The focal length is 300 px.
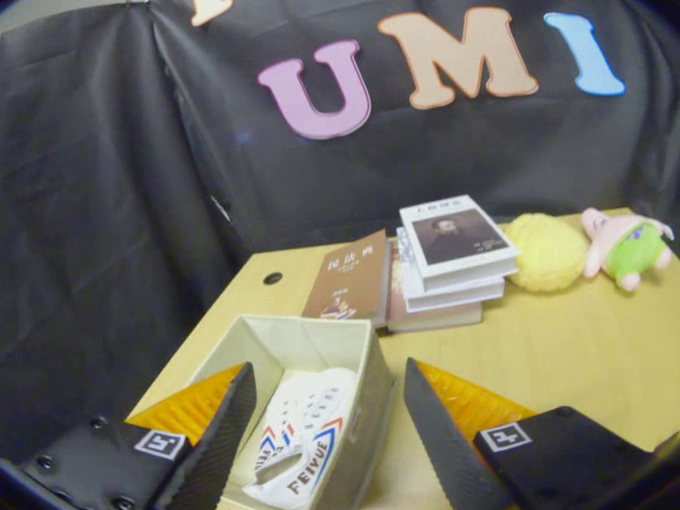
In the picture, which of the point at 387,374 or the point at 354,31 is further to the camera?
the point at 354,31

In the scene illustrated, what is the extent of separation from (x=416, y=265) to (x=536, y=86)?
67.2 centimetres

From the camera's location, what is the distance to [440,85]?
25.84 inches

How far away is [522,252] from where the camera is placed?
46.0 cm

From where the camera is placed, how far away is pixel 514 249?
1.419 feet

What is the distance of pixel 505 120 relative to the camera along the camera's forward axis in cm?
65.0

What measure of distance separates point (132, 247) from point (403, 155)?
2.874 ft

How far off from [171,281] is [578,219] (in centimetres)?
124.3

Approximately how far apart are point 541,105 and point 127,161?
1.24 meters

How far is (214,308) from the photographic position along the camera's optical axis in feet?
2.48

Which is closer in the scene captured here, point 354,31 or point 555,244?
point 555,244

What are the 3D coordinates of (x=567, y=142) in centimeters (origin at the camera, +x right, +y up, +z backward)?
(63.9, 35.8, -59.9)

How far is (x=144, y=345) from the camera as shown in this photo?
2.394 ft

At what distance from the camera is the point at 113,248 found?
0.69 m

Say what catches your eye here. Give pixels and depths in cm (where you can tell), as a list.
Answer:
- open storage box [371,369]: 30.0 cm
- table [580,352]

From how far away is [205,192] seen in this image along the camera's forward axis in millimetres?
994

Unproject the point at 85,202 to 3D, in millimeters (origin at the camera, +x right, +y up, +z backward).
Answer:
(-723, 170, -611)

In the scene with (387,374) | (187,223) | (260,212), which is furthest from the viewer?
(260,212)
